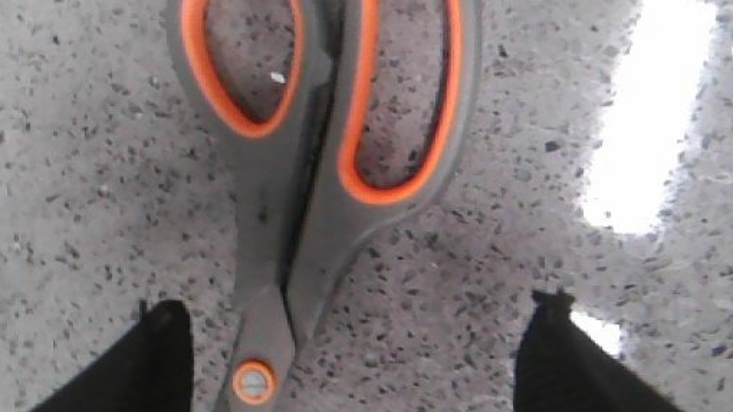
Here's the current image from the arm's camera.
Question: left or right of the gripper, the scissors near (308, 210)?
Answer: Left

Question: How far does the arm still need to advance before the fingertips are even with the scissors near (308, 210) (centimeters)? Roughly is fine.
Answer: 6 cm

